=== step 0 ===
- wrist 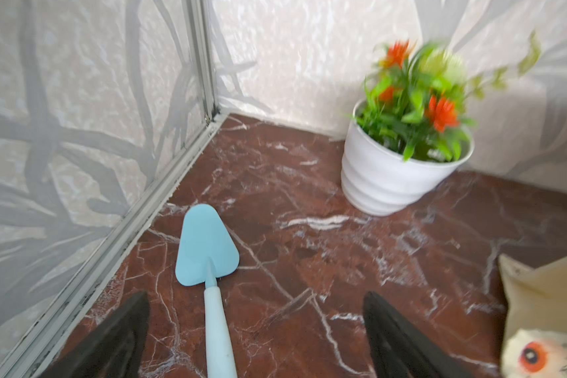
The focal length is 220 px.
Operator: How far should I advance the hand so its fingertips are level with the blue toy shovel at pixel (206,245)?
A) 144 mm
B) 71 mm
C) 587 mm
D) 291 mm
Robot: A)
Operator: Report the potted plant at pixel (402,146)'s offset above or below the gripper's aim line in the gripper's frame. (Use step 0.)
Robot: 11 mm up.
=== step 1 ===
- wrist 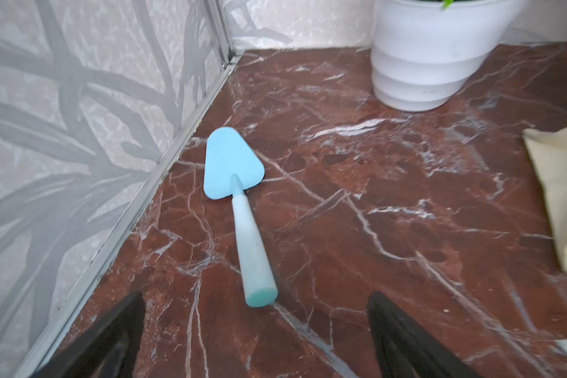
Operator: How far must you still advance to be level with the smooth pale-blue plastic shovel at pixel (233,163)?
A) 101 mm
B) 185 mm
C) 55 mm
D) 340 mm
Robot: B)
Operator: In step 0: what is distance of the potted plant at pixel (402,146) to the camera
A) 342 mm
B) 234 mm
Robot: B)
